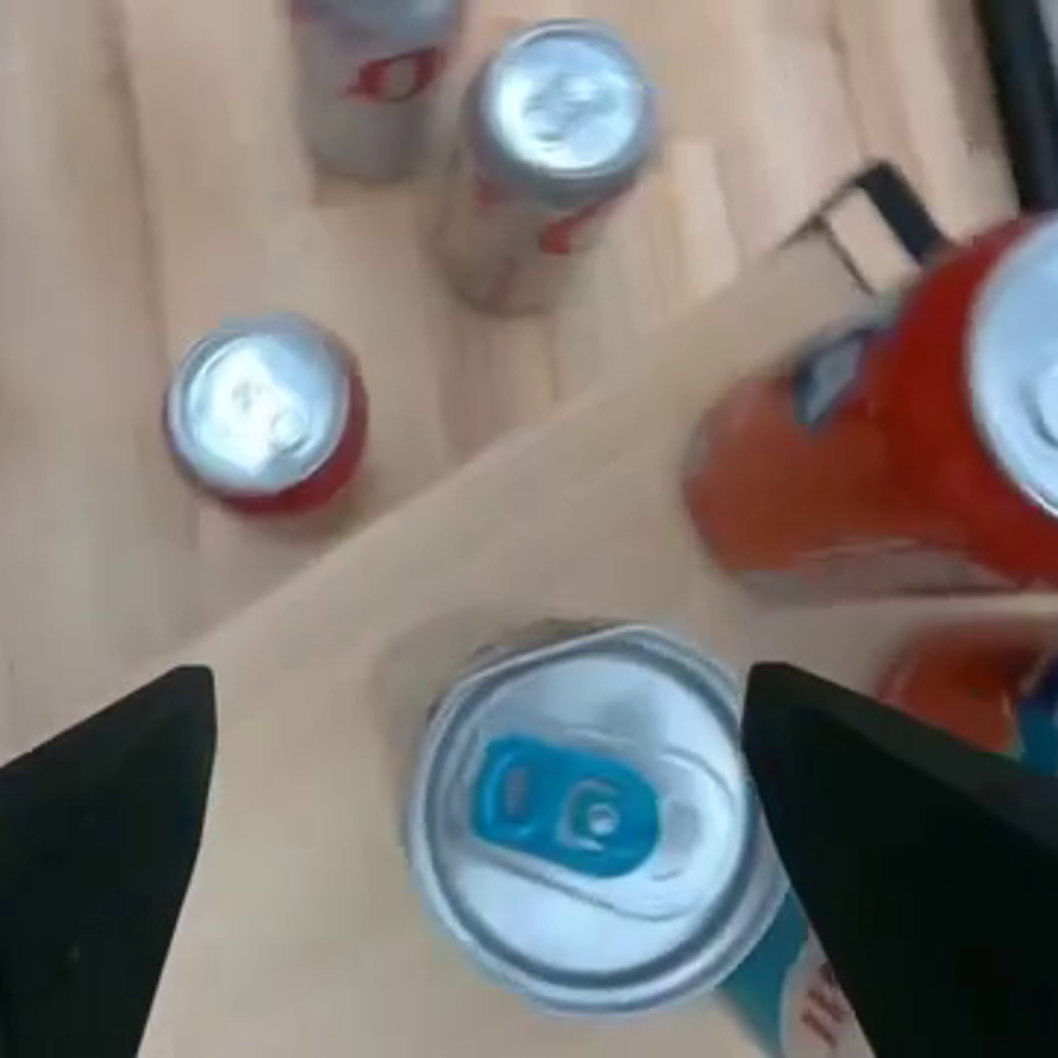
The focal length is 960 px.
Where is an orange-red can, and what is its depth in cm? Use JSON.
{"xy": [1050, 424], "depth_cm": 14.4}
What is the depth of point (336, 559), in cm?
26.0
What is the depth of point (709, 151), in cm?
42.9
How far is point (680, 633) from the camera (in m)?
0.26
